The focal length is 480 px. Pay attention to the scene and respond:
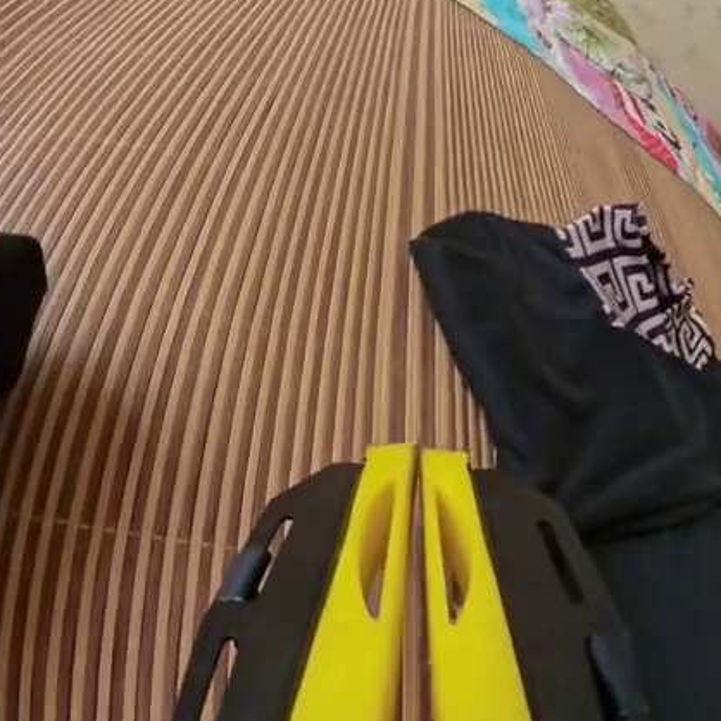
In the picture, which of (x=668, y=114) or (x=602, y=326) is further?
(x=668, y=114)

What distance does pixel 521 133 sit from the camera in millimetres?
525

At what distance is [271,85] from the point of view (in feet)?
1.148

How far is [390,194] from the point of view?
1.124 ft

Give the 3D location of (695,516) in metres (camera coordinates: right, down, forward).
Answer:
(0.263, 0.113, 0.309)

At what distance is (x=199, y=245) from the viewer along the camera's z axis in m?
0.251

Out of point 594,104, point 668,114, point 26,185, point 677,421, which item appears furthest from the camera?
point 668,114

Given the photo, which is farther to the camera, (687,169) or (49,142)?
(687,169)

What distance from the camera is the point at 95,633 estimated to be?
0.146m

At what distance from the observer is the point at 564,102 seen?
0.690 meters

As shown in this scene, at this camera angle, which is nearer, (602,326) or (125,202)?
(125,202)

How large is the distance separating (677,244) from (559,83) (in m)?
0.343

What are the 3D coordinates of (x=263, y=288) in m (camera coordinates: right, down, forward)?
(-0.051, -0.038, 0.253)

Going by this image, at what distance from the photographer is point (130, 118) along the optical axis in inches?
10.87

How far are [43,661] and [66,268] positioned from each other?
6.70 inches

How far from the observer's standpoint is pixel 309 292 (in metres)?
0.264

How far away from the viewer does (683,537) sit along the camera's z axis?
0.296 metres

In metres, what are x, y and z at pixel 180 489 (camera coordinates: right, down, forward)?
(-0.074, 0.049, 0.187)

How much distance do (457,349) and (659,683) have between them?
253 millimetres

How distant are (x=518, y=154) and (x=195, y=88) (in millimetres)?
332

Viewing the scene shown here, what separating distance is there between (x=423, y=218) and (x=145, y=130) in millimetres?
194

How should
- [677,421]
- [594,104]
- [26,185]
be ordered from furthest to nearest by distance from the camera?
[594,104] > [677,421] > [26,185]

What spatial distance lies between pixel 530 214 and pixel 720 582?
368mm
